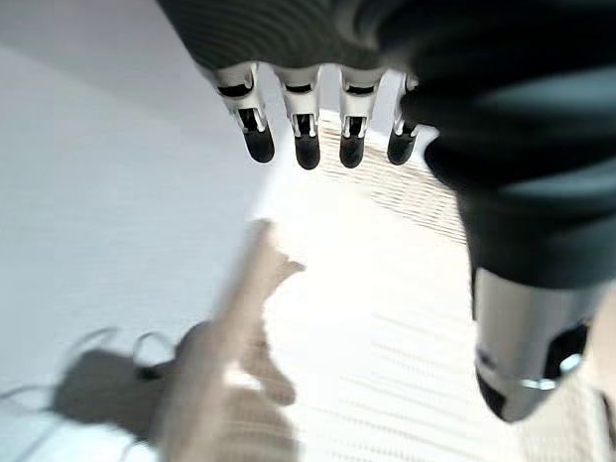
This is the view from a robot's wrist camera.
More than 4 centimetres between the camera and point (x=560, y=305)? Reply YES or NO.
YES

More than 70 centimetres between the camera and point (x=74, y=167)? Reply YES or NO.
NO

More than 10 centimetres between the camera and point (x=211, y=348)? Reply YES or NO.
YES

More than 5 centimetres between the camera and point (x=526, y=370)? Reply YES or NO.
YES

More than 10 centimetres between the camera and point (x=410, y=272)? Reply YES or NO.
YES

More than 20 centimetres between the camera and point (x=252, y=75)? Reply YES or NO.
NO

